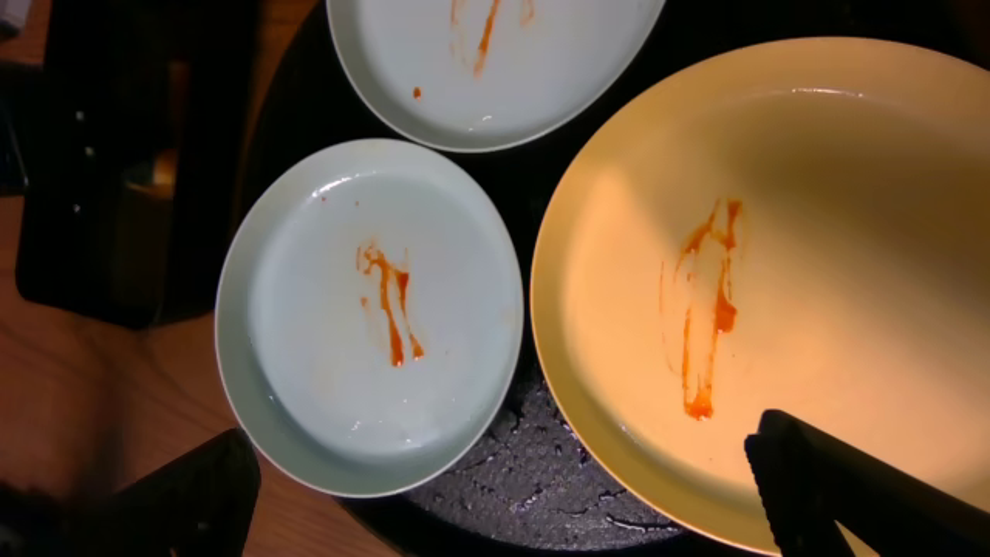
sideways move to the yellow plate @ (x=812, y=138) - 123 mm right
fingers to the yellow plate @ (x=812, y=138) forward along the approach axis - 124 mm
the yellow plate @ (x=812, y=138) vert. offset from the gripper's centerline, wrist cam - 40 mm up
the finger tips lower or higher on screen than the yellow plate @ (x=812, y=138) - lower
